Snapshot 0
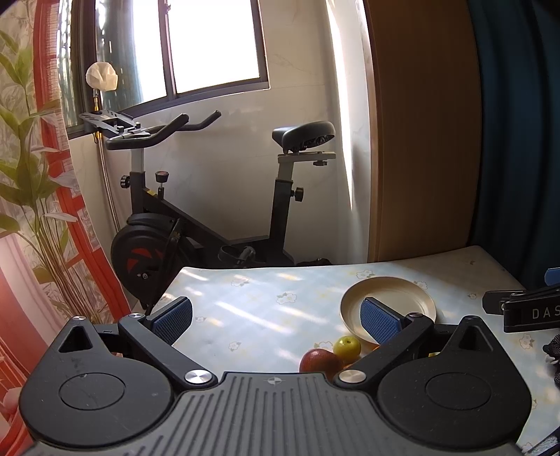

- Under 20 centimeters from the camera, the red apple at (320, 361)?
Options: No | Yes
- No
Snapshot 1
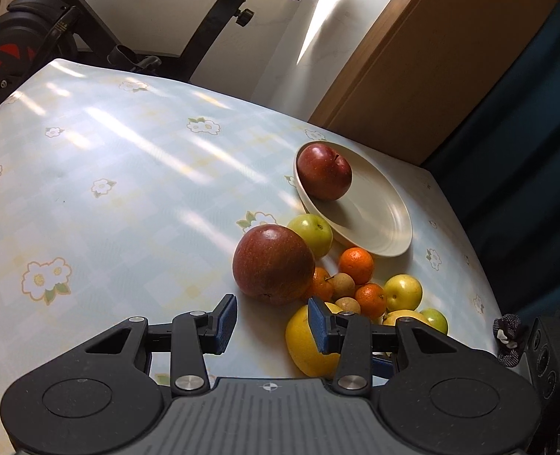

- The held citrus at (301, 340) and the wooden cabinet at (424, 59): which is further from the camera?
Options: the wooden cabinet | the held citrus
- the wooden cabinet
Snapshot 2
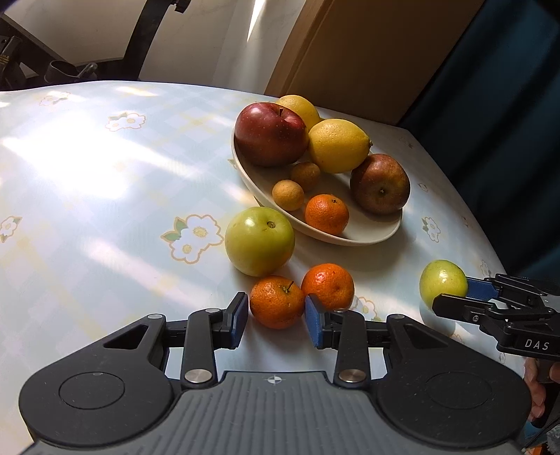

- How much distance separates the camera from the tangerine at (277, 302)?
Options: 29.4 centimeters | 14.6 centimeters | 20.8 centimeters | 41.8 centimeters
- 14.6 centimeters
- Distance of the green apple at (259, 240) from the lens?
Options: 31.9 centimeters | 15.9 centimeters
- 15.9 centimeters
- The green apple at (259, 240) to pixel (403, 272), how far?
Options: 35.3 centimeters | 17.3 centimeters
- 17.3 centimeters
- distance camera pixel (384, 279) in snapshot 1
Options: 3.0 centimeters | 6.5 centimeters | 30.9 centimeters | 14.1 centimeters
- 30.9 centimeters
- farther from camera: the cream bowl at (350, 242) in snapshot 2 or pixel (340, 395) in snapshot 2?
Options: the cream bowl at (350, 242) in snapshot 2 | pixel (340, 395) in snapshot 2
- the cream bowl at (350, 242) in snapshot 2
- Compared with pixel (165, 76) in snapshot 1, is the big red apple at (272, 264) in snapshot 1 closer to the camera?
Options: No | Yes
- Yes
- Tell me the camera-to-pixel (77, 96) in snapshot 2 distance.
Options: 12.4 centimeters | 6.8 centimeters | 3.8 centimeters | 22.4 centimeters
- 22.4 centimeters
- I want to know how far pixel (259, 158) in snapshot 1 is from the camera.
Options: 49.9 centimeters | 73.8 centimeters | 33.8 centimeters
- 33.8 centimeters
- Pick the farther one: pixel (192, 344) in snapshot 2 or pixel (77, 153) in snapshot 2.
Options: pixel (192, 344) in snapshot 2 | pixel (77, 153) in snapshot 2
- pixel (77, 153) in snapshot 2
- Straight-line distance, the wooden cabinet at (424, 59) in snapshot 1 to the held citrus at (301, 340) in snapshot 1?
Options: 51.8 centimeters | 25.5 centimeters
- 51.8 centimeters
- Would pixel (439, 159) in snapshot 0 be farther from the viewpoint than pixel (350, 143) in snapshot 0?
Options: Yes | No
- No
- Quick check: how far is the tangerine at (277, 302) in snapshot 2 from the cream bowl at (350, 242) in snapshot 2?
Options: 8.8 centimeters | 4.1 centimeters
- 8.8 centimeters
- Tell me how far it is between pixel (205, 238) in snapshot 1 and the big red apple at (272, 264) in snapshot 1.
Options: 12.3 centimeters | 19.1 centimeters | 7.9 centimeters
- 7.9 centimeters
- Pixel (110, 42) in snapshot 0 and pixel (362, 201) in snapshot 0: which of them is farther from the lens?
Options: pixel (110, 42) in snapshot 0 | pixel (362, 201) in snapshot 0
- pixel (110, 42) in snapshot 0
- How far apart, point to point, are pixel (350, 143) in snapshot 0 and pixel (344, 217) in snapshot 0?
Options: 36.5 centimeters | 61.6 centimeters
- 36.5 centimeters
